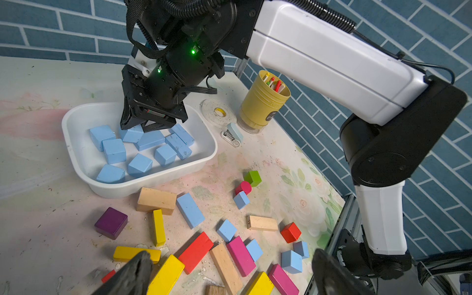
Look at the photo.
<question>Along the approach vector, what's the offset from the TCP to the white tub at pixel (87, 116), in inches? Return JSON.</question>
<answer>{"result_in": 8.8}</answer>
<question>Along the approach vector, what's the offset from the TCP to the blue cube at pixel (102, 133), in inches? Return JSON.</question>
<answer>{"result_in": 8.8}</answer>
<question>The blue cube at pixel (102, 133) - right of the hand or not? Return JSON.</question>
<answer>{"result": false}</answer>
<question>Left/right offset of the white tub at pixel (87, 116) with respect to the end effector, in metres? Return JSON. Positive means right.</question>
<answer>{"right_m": -0.247}</answer>
